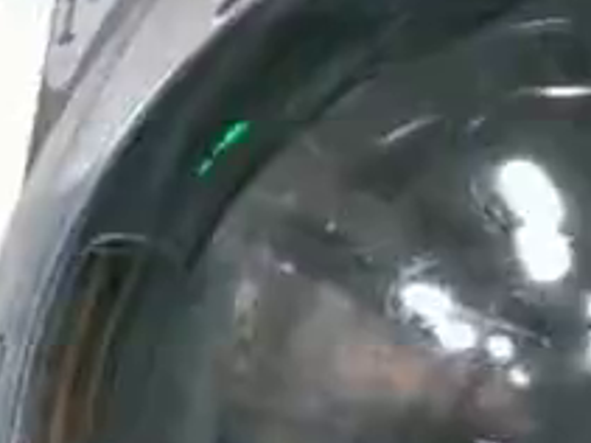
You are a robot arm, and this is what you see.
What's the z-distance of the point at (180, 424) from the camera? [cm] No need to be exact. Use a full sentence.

The z-distance from the camera to the point at (180, 424) is 45 cm.

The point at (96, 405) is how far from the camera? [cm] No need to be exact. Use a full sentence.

Measured from the camera, the point at (96, 405) is 44 cm away.

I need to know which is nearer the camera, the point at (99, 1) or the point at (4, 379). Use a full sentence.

The point at (99, 1) and the point at (4, 379) differ in depth, and the closer of them is the point at (4, 379).

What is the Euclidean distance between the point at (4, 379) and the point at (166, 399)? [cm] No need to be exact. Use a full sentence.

The straight-line distance between the point at (4, 379) and the point at (166, 399) is 8 cm.

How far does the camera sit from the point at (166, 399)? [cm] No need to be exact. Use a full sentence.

The distance between the lens and the point at (166, 399) is 45 cm.

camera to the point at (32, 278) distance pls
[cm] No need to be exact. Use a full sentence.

The point at (32, 278) has a depth from the camera of 42 cm.

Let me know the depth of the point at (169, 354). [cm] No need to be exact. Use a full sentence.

From the look of it, the point at (169, 354) is 45 cm from the camera.

